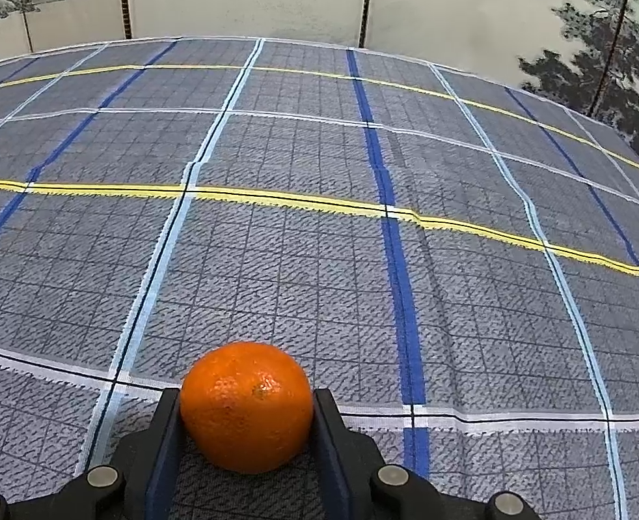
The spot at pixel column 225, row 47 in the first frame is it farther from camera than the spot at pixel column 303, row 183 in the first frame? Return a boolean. True
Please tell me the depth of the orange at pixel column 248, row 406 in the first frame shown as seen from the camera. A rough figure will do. 4 inches.
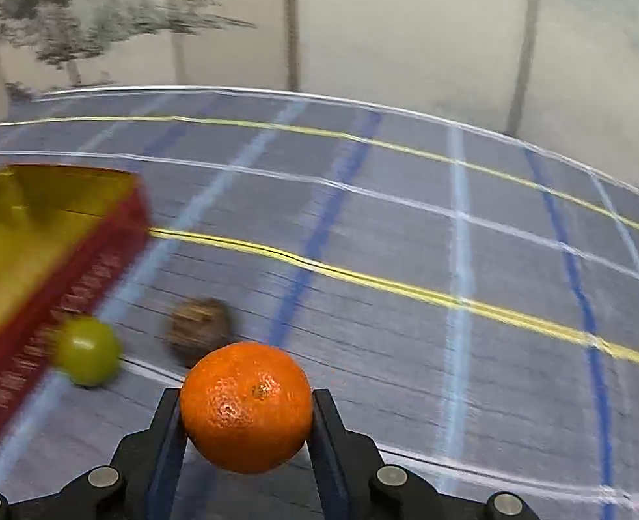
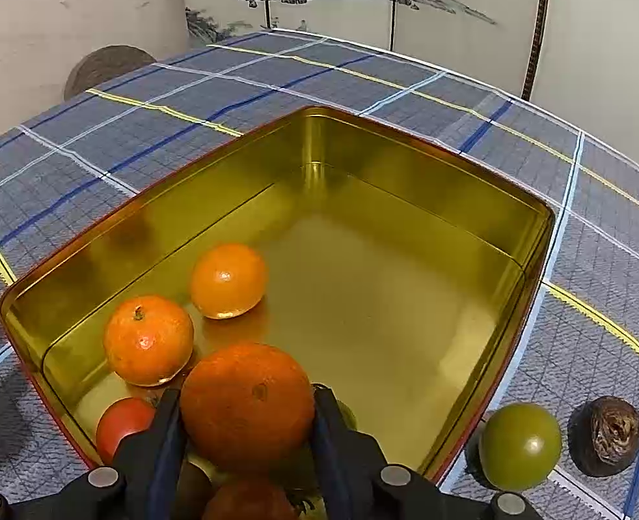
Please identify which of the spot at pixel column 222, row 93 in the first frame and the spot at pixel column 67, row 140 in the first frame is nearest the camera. The spot at pixel column 67, row 140 in the first frame.
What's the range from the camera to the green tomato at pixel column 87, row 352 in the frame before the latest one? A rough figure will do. 7 inches.
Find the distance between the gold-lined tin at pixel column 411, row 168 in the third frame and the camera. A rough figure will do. 10 inches.
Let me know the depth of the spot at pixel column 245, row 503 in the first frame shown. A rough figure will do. 4 inches.
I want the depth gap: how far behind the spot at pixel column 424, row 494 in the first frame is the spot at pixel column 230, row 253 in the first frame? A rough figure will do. 4 inches.
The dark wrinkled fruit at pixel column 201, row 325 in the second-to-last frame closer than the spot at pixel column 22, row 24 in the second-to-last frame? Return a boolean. True
